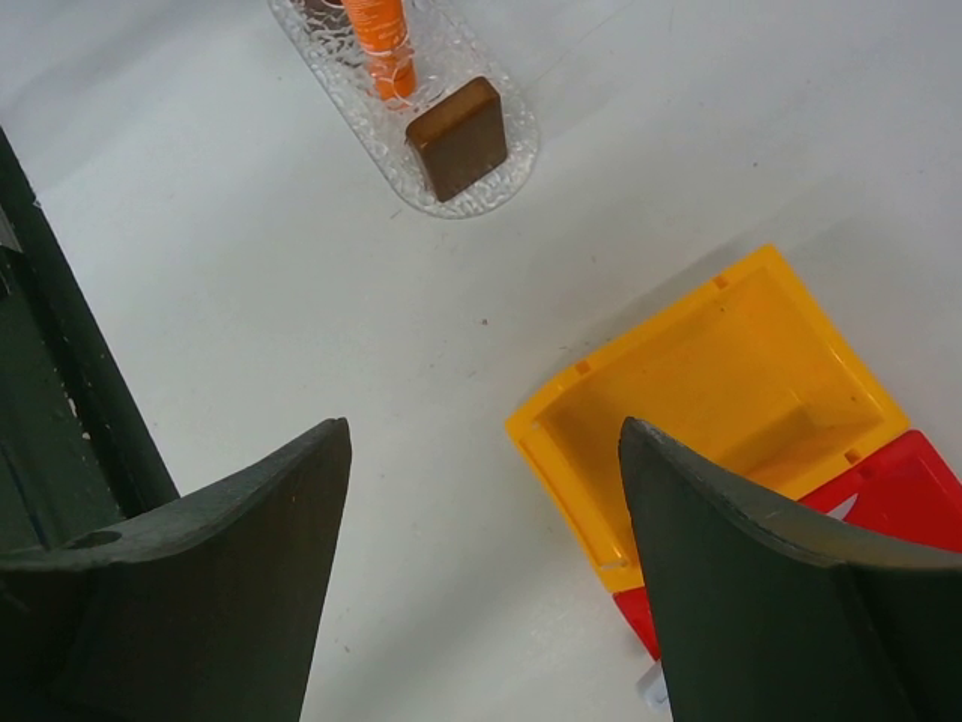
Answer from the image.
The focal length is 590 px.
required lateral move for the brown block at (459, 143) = left
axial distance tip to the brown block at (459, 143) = 252 millimetres
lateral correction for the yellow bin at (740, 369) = right
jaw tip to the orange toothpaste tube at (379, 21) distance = 308 millimetres
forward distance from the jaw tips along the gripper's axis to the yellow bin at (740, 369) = 158 millimetres
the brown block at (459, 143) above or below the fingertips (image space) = above
